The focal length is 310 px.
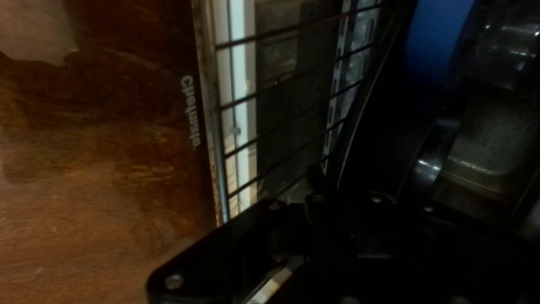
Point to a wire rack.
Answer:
(217,143)

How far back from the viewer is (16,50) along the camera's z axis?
0.364 ft

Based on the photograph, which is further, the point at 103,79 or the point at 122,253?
the point at 122,253

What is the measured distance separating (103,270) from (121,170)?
63 mm

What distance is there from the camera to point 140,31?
0.141 metres

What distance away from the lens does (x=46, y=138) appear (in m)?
0.129

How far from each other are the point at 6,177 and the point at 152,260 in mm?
103

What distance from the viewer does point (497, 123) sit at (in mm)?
287

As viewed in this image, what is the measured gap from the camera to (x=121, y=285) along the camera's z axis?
0.628ft

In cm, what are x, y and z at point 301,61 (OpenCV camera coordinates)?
(1.9, -6.0, 20.1)

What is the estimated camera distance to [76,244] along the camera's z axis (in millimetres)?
158

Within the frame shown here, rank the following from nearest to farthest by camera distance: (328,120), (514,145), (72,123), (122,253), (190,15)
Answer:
(72,123)
(190,15)
(122,253)
(328,120)
(514,145)

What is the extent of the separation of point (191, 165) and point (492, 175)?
28.5 centimetres

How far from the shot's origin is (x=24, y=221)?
135 mm

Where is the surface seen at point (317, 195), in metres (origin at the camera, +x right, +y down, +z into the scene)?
(0.019, 0.018, 0.130)

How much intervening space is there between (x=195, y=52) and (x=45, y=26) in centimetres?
6.7

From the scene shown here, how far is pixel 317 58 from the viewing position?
0.698 ft
